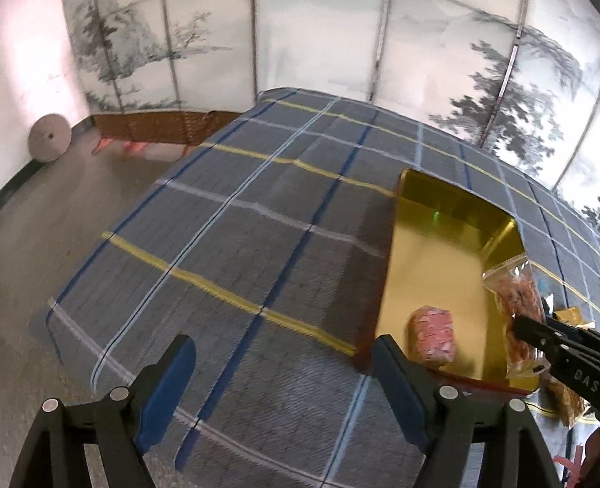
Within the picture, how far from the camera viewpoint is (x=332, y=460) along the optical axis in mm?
142

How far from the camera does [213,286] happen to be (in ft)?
0.768

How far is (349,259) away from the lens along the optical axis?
264 mm

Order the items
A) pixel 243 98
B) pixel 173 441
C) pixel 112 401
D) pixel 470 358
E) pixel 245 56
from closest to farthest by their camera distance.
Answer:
1. pixel 112 401
2. pixel 173 441
3. pixel 470 358
4. pixel 245 56
5. pixel 243 98

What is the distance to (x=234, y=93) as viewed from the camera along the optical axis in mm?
1099

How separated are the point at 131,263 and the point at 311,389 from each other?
21.7 centimetres

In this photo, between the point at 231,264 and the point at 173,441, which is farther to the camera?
the point at 231,264

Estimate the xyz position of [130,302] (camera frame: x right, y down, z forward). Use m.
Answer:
(-0.160, 0.052, 0.213)

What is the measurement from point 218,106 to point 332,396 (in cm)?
136.1

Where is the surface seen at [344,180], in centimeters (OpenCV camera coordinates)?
(6.0, -8.6, 35.3)

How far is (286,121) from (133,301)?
0.402 meters

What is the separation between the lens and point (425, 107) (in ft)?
2.908

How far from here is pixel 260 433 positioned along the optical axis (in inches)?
6.05

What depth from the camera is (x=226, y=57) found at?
958 millimetres

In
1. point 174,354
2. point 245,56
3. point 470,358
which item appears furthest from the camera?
point 245,56

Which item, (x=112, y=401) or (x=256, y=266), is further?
(x=256, y=266)

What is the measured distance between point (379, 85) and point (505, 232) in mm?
878

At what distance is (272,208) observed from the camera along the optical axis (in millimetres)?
305

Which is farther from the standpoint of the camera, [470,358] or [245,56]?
[245,56]

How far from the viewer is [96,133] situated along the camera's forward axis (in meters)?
1.854

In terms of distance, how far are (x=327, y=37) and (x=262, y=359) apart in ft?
3.595

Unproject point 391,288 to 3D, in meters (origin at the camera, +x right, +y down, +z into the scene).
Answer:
(0.090, 0.042, 0.248)

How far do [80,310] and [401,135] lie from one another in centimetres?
58.1
